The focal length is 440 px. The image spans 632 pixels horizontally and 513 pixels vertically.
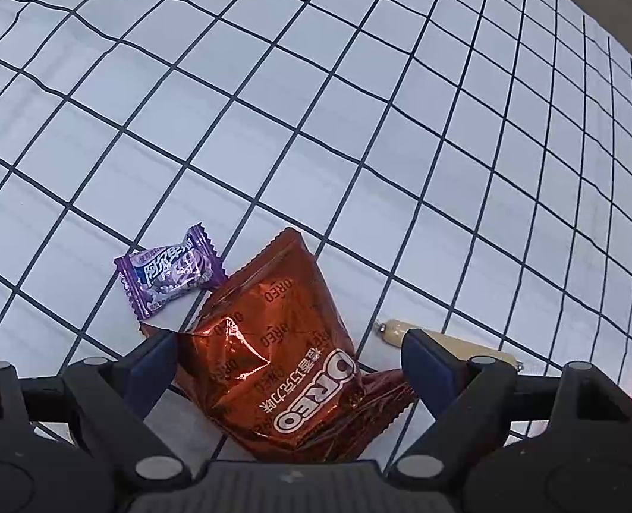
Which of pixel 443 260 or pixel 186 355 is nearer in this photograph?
pixel 186 355

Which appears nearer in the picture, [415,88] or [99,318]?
[99,318]

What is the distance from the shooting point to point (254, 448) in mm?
141

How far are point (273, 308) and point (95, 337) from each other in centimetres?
8.0

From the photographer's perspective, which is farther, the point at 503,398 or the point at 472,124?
the point at 472,124

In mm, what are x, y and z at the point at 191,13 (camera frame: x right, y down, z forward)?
(-71, -140, 222)

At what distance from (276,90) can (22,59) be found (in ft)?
0.474

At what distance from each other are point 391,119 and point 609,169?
195 millimetres

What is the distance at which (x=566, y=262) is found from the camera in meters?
0.249

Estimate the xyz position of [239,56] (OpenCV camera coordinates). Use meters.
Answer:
(-0.041, -0.109, 0.223)

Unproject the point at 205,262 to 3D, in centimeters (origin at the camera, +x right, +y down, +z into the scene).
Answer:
(-4.6, 0.3, 18.1)

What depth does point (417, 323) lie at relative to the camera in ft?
0.691

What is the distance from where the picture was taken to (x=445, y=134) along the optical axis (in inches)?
9.68

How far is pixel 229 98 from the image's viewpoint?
21.4 centimetres

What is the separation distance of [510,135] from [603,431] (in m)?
0.238

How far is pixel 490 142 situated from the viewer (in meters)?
0.255

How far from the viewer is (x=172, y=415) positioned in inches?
6.70

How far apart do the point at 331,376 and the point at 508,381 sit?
6.7 cm

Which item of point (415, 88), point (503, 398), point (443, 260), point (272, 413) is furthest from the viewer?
point (415, 88)

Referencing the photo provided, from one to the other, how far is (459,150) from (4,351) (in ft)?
0.845

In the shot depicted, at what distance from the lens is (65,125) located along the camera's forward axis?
0.611 ft

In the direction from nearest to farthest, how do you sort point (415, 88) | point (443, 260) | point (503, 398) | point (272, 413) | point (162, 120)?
point (503, 398)
point (272, 413)
point (162, 120)
point (443, 260)
point (415, 88)

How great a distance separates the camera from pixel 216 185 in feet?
0.659
